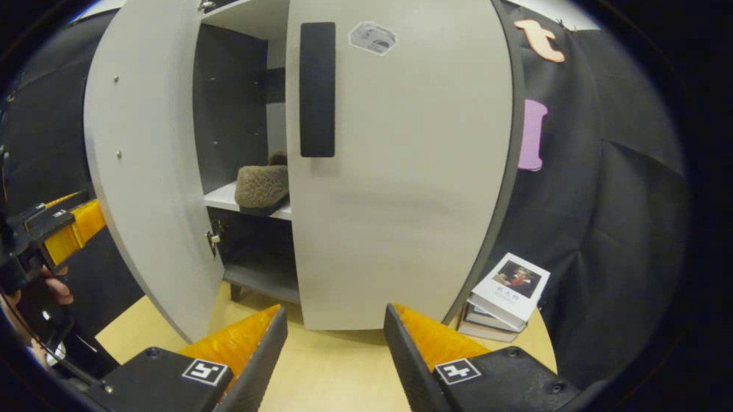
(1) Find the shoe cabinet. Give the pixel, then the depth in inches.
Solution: [240, 92], 17.6 inches
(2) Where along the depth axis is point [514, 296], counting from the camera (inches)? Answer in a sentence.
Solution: From the look of it, point [514, 296] is 18.5 inches from the camera.
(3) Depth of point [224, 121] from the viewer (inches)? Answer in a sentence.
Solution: The distance between the lens and point [224, 121] is 16.5 inches.
